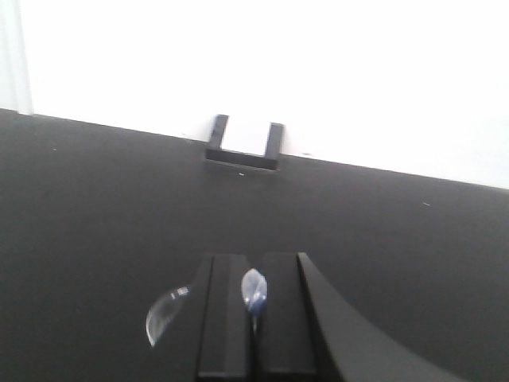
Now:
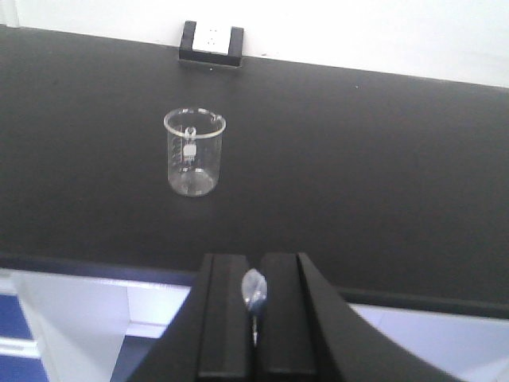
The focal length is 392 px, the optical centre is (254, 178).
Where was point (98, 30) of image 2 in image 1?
[118, 121]
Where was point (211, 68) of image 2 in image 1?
[241, 173]
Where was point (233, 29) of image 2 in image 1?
[272, 125]
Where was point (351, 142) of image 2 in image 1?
[434, 311]
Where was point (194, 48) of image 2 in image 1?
[223, 147]
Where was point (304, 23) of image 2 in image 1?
[358, 121]
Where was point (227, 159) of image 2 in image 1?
hidden
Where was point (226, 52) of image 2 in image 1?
[261, 154]
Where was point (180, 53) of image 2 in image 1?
[207, 153]
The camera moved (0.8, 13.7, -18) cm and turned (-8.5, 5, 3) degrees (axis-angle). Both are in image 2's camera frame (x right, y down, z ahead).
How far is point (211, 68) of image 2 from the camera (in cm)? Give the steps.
Match in image 1: (241, 173)
Lens distortion: small
Without the rotation = (241, 173) rotated by (8.5, -5, -3) degrees = (204, 116)
Disparity in y = 116 − 68 = 48 px
Pixels from centre = 116 − 178 = -62 px
Depth = (focal length × move down − pixels from centre × move ahead) / disparity = (392 × 13.7 − (-62) × (-18)) / 48 = (5370.4 − 1116) / 48 = 4254.4 / 48 = 88.6 cm
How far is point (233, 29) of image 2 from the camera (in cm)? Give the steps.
Match in image 1: (272, 125)
Lens distortion: small
Without the rotation = (272, 125) rotated by (8.5, -5, -3) degrees = (233, 64)
Disparity in y = 64 − 29 = 35 px
Pixels from centre = 64 − 178 = -114 px
Depth = (focal length × move down − pixels from centre × move ahead) / disparity = (392 × 13.7 − (-114) × (-18)) / 35 = (5370.4 − 2052) / 35 = 3318.4 / 35 = 94.8 cm
